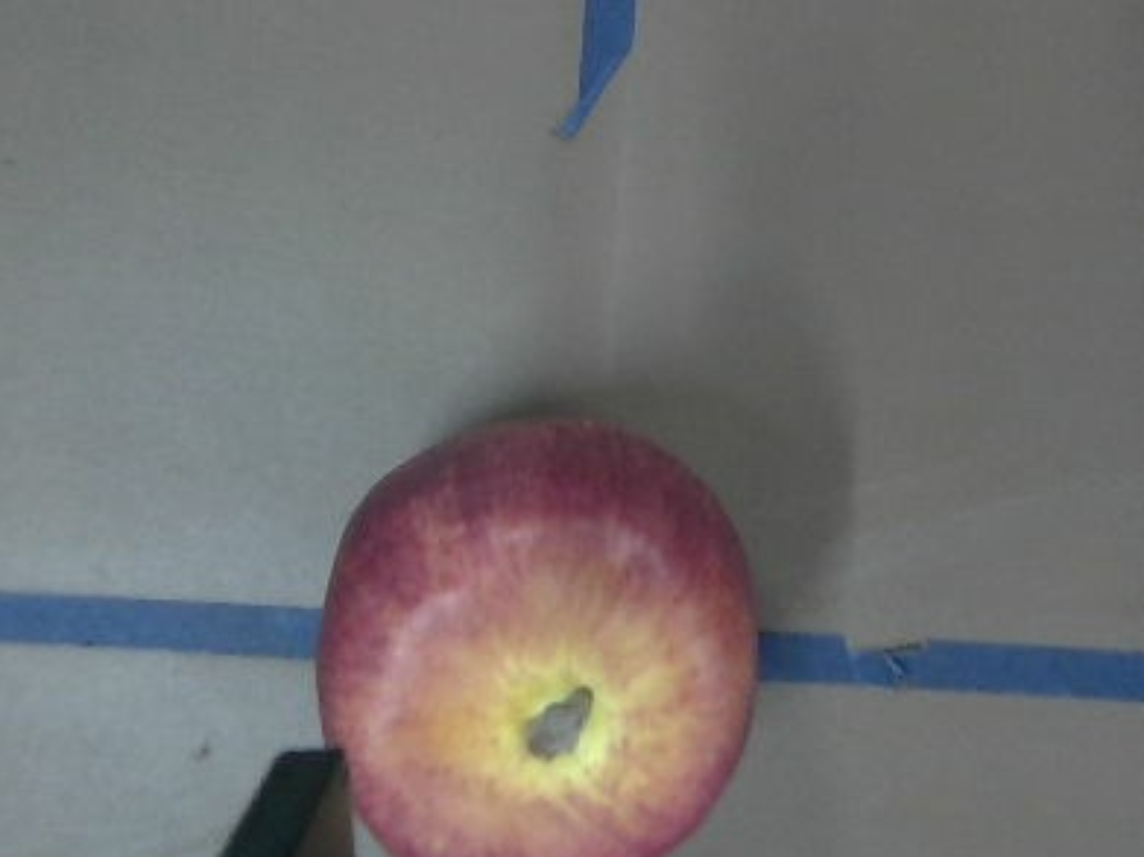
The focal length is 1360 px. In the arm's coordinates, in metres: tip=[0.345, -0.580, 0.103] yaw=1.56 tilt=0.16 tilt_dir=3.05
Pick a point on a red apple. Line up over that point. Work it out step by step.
Red apple: at (536, 639)
Spot straight below the gripper: (728, 666)
Gap right in the image ≈ -0.030 m
Gap up in the image ≈ 0.006 m
Image right, in the arm's axes = (cos(yaw), sin(yaw)) = (cos(1.56), sin(1.56)) = (0.011, 1.000)
Image up, in the arm's axes = (-sin(yaw), cos(yaw)) = (-1.000, 0.011)
Move = gap right * image right + gap up * image up = -0.030 * (0.011, 1.000) + 0.006 * (-1.000, 0.011) = (-0.006, -0.030) m
Goal = tip + move = (0.345, -0.580) + (-0.006, -0.030) = (0.339, -0.610) m
Length of the move = sqrt((-0.006)^2 + (-0.030)^2) = 0.031 m
Already lined up (within 0.02 m)? 0.031 >= 0.02, so no
